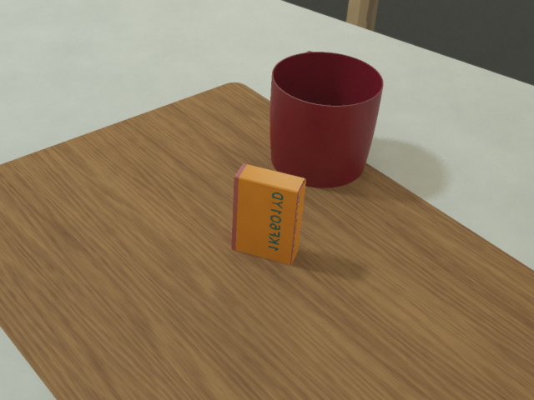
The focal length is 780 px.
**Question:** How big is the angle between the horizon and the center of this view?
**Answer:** About 38°

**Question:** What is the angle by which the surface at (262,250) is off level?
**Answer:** About 90°

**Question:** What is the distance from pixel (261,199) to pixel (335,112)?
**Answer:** About 102 mm

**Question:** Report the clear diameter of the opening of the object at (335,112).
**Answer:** About 87 mm

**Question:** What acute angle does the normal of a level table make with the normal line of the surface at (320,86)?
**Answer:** About 88°

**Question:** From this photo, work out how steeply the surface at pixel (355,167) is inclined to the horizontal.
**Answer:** About 84°

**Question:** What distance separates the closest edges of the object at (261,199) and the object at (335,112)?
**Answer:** About 75 mm

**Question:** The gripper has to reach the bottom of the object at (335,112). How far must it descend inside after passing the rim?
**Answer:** About 75 mm

